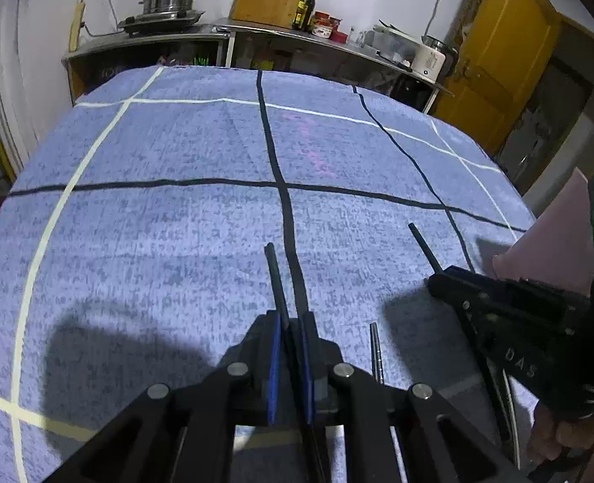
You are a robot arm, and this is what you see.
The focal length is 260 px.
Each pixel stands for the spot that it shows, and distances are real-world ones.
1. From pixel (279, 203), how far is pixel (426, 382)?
It comes to 0.148 m.
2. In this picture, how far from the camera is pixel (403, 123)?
That's 0.360 m.
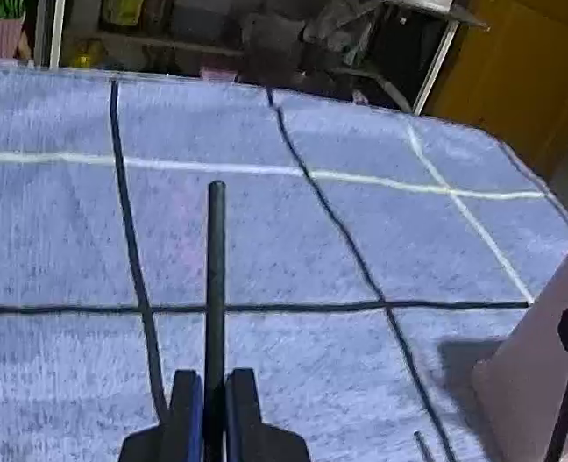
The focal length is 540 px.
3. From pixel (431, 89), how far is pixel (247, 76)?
It comes to 0.588 m.
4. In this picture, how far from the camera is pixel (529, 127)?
That's 1.854 m.
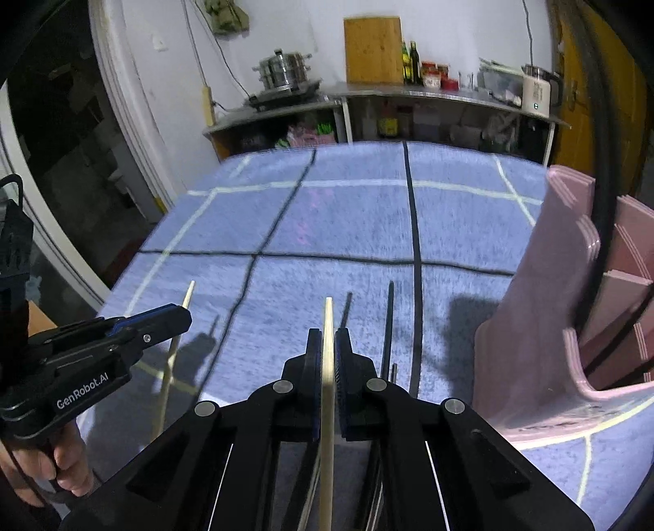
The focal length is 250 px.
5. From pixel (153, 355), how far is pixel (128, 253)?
It comes to 2.125 m.
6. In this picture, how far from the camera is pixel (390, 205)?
That's 0.289 m.
